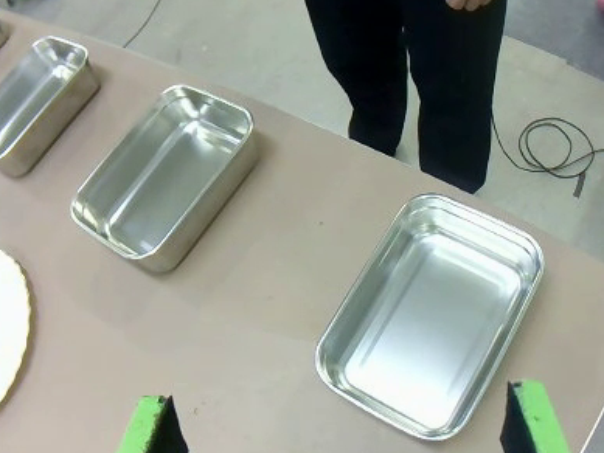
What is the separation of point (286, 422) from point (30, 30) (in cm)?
72.8

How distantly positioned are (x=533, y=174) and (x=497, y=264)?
3.762 ft

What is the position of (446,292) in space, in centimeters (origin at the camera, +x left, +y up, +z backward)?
(-12.5, -5.6, -47.2)

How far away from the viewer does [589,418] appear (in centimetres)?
39.5

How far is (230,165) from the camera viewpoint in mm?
526

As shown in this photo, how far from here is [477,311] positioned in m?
0.459

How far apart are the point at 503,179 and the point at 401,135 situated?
315mm

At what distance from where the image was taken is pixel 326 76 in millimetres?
1821

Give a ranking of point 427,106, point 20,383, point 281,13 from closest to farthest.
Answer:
point 20,383, point 427,106, point 281,13

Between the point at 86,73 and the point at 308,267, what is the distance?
381 millimetres

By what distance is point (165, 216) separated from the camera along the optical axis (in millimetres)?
569

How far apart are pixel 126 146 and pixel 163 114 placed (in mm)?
53

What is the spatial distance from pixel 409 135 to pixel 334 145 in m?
1.115

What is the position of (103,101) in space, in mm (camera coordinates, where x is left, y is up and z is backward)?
(251, 162, -671)

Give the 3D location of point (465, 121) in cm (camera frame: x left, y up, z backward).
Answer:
(-34.1, 22.6, -113.9)

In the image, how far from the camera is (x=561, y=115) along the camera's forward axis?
5.130ft

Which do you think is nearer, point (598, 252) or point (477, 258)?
point (477, 258)

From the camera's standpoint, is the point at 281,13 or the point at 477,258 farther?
the point at 281,13

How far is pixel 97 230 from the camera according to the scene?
1.786ft

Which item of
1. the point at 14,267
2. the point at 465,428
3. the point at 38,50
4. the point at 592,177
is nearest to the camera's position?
the point at 465,428

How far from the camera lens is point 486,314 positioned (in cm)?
45.6

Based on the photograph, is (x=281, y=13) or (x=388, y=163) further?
(x=281, y=13)

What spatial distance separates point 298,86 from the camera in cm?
182.3
